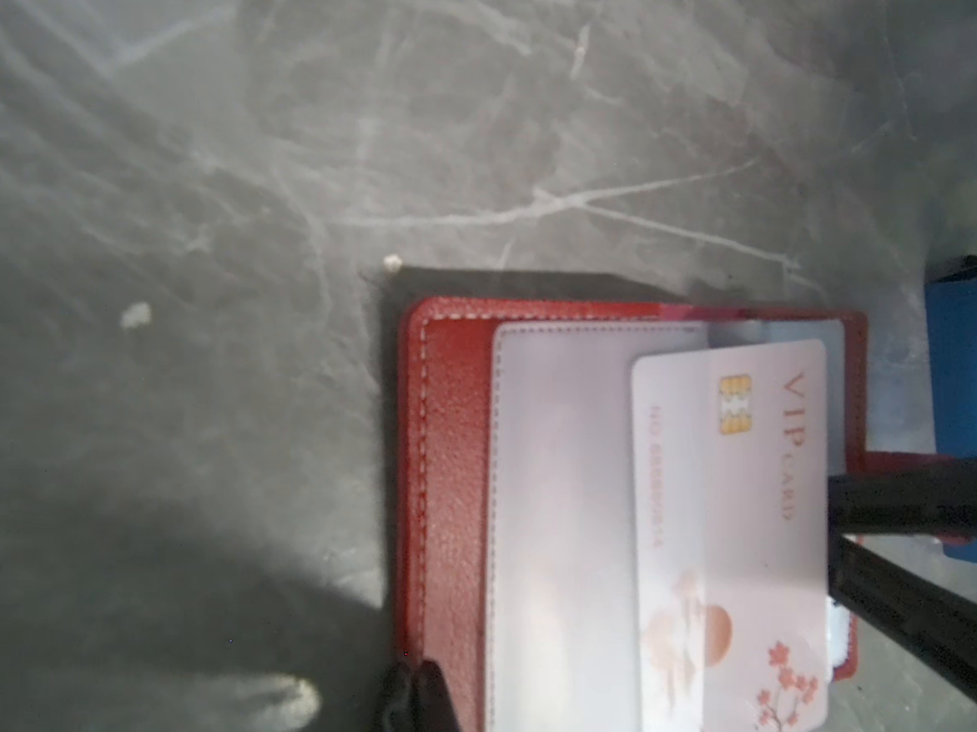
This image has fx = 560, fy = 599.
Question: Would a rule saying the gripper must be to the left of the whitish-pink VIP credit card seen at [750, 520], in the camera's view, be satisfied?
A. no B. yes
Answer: B.

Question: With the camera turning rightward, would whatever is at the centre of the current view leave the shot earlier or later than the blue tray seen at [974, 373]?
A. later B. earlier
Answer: B.

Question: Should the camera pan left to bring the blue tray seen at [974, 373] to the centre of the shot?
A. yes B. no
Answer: B.

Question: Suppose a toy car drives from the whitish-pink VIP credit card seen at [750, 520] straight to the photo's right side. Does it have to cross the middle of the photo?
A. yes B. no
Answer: B.

